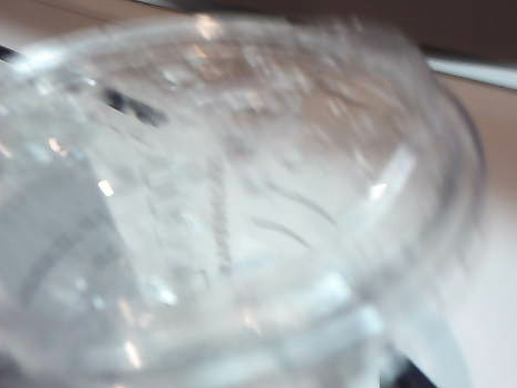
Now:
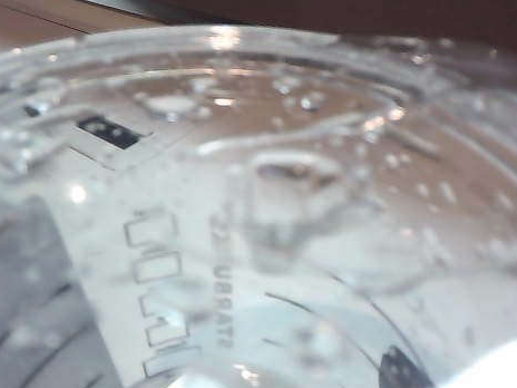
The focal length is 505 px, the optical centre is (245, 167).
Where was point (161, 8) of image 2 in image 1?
[185, 1]
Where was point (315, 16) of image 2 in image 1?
[327, 5]
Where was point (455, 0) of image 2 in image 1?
out of view
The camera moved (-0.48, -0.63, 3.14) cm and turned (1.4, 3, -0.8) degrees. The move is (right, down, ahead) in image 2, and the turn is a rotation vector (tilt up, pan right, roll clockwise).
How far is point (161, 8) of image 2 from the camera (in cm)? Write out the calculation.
Match in image 1: (185, 1)
Lens distortion: small
Corrected for the turn = (185, 1) rotated by (-1.4, -3, 0.8) degrees = (161, 12)
Parallax in y = 12 - 8 = 4 px, too small to triangulate
Estimated depth ≈ 41.1 cm
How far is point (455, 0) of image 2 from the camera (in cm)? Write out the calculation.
Match in image 1: out of view, so can't triangulate
Estimated depth ≈ 24.9 cm
